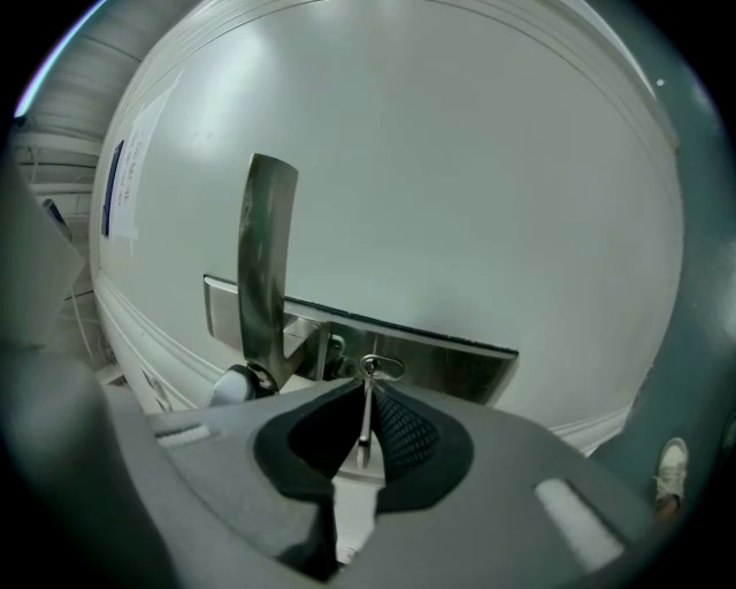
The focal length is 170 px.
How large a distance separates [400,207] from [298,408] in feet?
0.775

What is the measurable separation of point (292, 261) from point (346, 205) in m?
0.112

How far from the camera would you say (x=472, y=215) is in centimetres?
20.7

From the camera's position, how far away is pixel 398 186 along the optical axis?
21.4cm

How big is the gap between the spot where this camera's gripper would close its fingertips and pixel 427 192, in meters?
0.232

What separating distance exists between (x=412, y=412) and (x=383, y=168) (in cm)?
26.8

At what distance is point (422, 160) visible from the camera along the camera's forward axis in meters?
0.204

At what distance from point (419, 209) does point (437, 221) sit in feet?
0.095

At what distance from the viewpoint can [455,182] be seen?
20.3cm

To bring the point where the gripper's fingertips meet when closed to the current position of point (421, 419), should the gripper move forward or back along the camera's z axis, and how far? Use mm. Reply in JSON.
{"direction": "back", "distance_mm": 47}

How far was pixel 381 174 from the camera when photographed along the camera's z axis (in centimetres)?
21.3

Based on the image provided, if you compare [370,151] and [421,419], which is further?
[370,151]

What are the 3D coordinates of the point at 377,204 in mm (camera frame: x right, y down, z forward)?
(10, -120, 220)

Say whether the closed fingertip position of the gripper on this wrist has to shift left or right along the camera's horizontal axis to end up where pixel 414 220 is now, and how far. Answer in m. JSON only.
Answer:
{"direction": "right", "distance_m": 0.066}

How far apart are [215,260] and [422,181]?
0.370 metres

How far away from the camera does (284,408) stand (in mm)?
60

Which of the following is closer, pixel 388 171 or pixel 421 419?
pixel 421 419

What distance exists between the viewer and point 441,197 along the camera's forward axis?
0.688ft

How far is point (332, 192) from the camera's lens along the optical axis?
8.83 inches

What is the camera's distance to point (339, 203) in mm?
225

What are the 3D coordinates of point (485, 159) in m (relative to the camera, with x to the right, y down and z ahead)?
(0.169, -0.196, 0.189)

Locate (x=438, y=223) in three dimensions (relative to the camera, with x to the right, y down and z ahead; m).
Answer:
(0.091, -0.093, 0.215)

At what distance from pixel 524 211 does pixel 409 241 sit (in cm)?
18.6

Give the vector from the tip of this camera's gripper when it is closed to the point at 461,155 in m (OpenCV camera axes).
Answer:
(0.138, -0.249, 0.087)

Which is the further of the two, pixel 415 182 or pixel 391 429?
pixel 415 182
